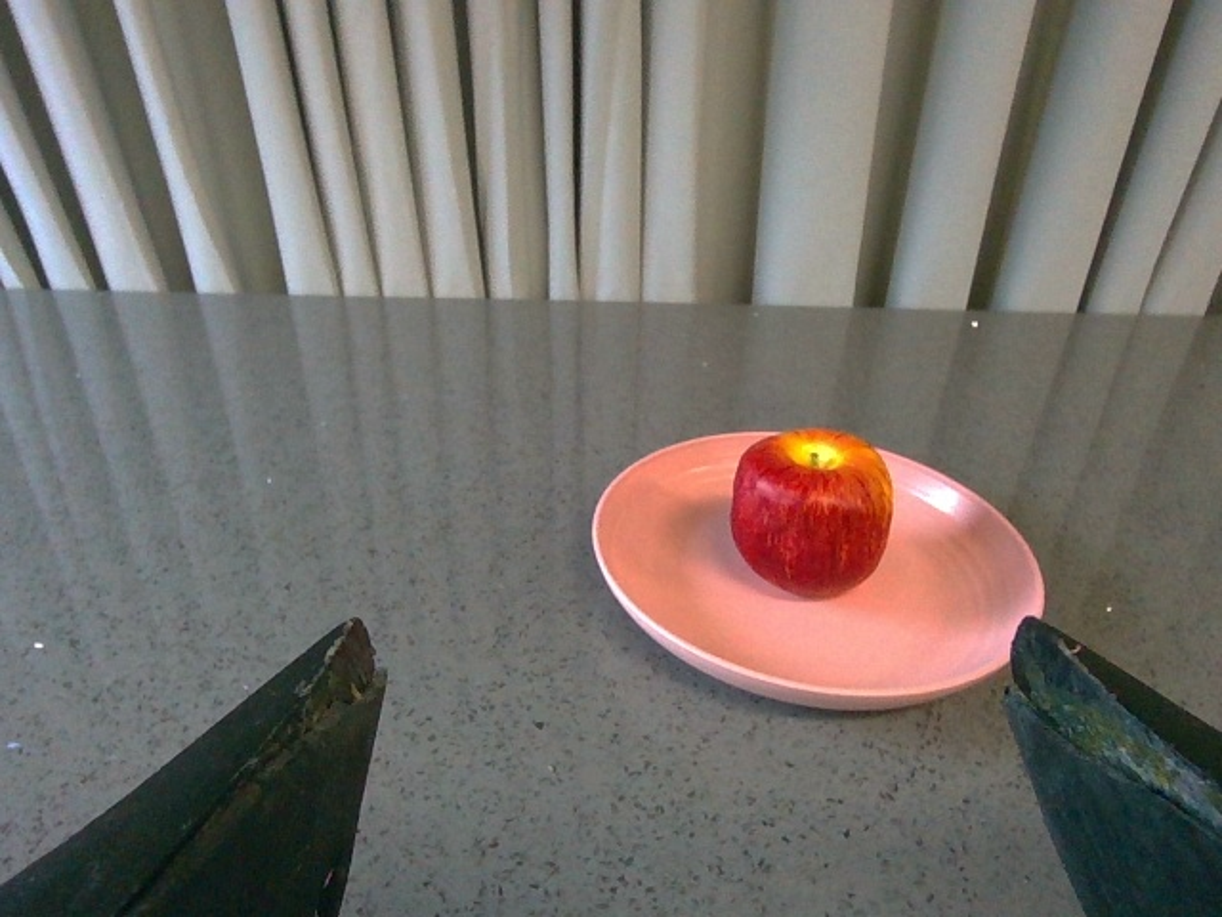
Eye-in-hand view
| object width the apple at (812, 511) (inches) | 2.6 |
| estimated depth of the plate at (669, 574) (inches) | 13.8 |
| the apple at (812, 511) depth estimate (inches) | 11.9 |
